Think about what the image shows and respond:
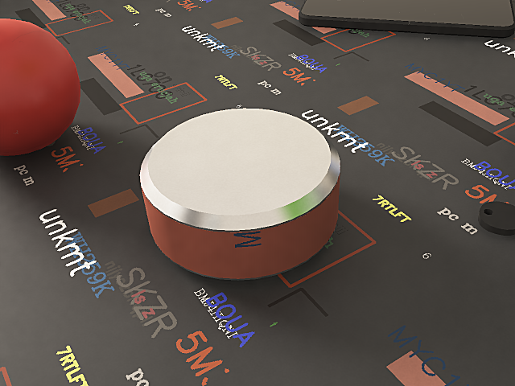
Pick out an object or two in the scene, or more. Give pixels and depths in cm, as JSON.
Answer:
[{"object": "can", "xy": [241, 193], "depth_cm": 23.0}]

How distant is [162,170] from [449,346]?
0.129m

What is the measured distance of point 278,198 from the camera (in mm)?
226

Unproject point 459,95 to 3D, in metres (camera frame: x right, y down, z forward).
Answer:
(0.119, -0.058, 0.348)

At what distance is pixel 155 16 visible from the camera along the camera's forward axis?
0.462 m

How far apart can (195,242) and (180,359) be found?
43 millimetres

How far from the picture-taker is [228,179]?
0.237 metres

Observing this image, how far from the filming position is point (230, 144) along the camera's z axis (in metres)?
0.256

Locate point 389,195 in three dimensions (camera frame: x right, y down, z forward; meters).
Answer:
(0.062, 0.001, 0.280)

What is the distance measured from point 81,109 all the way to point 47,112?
0.064 meters

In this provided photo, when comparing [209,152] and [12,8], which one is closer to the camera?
[209,152]

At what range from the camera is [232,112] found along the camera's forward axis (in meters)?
0.277

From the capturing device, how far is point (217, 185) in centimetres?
23.4

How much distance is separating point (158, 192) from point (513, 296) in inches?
5.66

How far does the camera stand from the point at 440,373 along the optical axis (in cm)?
20.4

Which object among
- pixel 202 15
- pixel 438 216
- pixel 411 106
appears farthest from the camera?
pixel 202 15

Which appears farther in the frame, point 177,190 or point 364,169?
point 364,169

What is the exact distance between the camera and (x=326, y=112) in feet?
1.114
